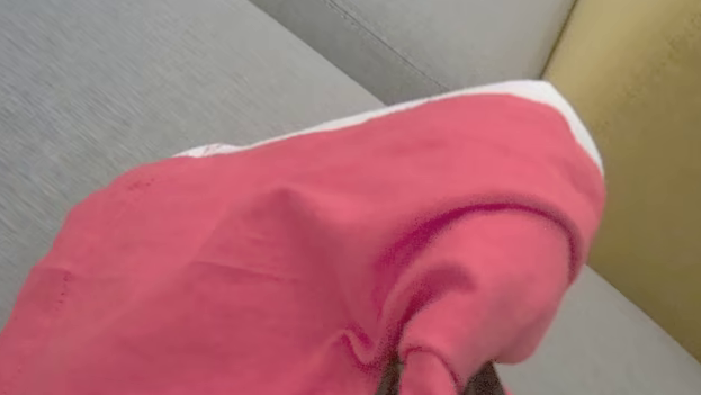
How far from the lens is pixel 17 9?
0.921 feet

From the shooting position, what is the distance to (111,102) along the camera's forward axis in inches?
10.45

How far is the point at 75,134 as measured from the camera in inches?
9.57

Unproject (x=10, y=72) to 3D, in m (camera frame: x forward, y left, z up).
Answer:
(0.251, 0.132, 0.047)

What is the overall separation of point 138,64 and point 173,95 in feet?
0.07

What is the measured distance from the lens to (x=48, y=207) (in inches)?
8.42

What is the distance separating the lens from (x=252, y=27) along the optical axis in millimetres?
379

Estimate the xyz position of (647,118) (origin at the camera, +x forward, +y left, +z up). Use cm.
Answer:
(39.4, -21.3, 5.9)

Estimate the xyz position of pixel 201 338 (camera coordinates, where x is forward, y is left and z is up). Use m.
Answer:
(0.137, 0.036, -0.034)

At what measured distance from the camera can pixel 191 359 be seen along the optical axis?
13.6 cm

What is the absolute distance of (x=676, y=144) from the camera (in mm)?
385

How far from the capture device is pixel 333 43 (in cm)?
52.1

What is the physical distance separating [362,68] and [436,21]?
0.08m

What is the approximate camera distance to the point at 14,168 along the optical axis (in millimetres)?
219
